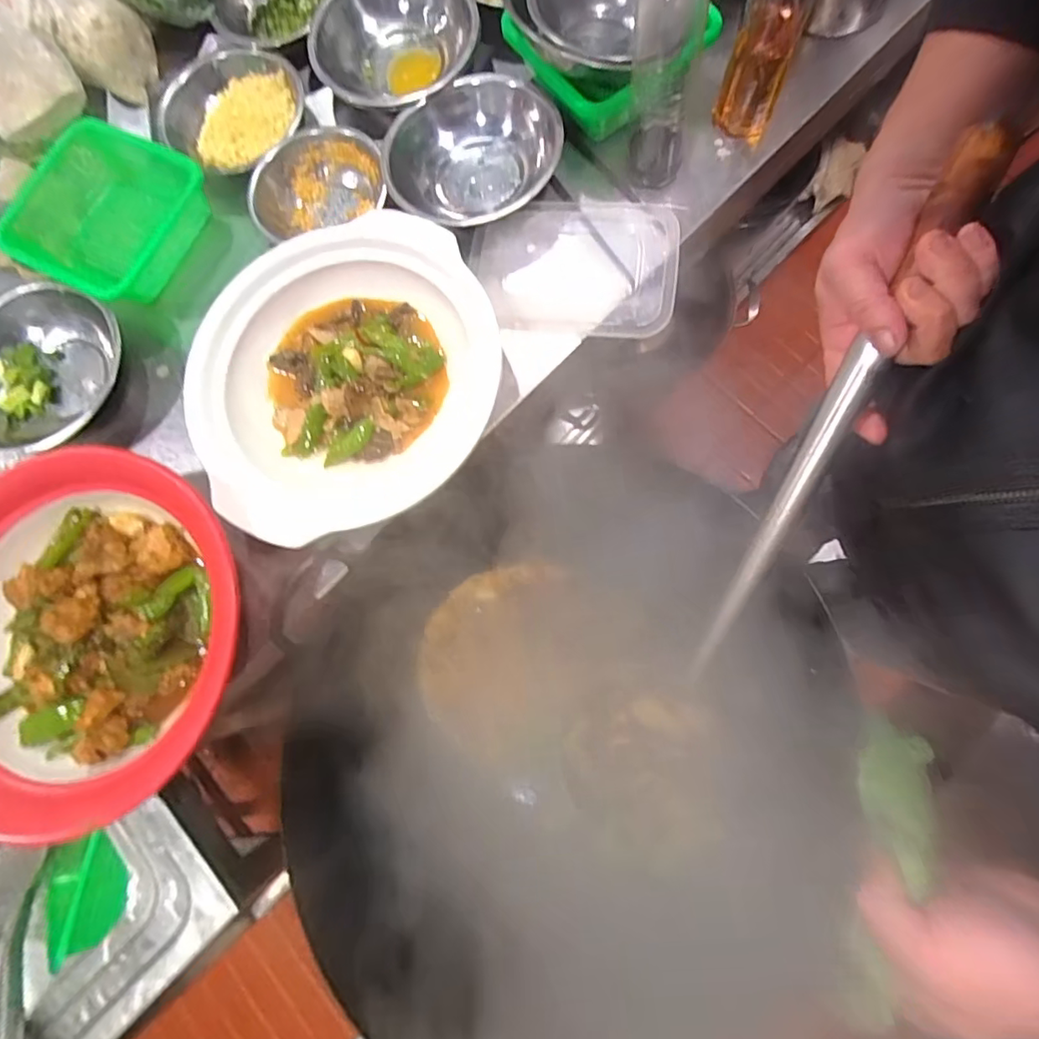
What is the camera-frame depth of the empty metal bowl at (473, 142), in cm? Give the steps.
Edge pixels: (383, 147), (563, 147)
Actual size across the line of sight ≈ 18.0 cm
Size in the image = 563 - 383 = 180 px
Focal length ≈ 580 px
Distance from the camera = focal length · actual size / size in the image = 580 · 18.0 / 180 = 58.0 cm
